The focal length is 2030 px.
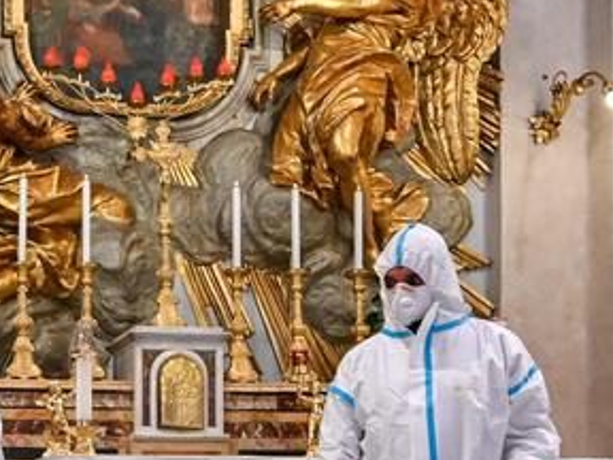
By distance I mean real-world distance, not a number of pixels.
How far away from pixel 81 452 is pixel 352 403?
165 cm

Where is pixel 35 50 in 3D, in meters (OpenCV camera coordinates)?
(-1.50, -1.00, 11.18)

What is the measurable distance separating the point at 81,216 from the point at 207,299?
0.88m

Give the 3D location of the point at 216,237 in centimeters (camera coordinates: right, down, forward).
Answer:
(-50, 4, 1127)

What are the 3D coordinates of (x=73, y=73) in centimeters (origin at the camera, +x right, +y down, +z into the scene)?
(-129, -87, 1121)

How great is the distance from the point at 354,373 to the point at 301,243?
429cm

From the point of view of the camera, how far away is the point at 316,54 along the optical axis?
1130 cm

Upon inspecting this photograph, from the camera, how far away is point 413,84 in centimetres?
1143

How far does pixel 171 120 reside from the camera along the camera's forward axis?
11271 mm

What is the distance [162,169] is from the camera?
11.0 metres

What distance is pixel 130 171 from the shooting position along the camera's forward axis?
36.8 ft

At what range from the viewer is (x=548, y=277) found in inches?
459

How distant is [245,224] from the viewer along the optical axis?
37.1 ft

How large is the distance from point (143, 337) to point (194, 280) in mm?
1700

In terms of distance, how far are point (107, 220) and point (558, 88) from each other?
8.89 ft

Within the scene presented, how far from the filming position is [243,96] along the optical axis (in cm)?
1142

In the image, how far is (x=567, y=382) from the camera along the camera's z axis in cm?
1159

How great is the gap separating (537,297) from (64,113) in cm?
286
